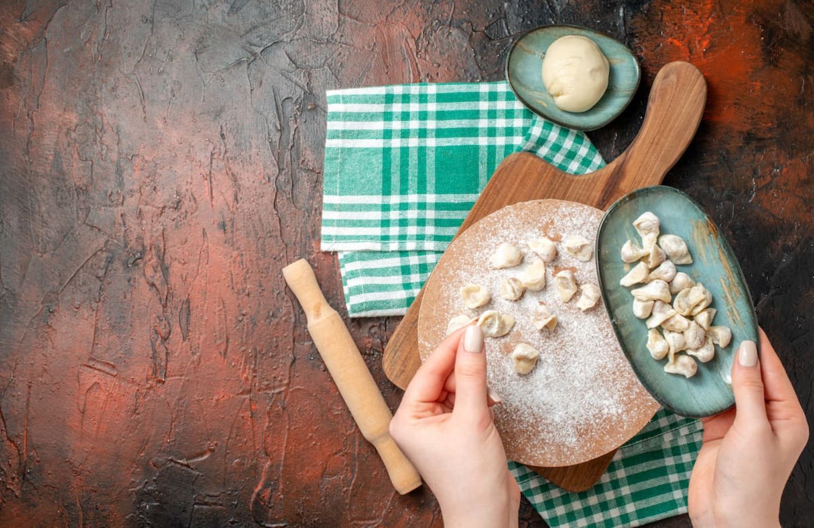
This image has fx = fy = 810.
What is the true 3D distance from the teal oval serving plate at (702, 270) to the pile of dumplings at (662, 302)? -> Approximately 44 mm.
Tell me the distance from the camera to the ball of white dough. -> About 698 mm.
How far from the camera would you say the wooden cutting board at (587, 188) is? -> 703 mm, roughly.
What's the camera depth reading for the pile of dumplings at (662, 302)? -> I'd say 631 mm.
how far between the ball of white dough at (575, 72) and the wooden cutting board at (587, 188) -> roughly 101 mm
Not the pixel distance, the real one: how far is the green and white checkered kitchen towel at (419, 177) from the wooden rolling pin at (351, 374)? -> ~187 mm
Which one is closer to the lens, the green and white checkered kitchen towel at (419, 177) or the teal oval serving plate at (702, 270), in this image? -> Should be the teal oval serving plate.
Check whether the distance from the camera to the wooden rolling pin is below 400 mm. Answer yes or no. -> no
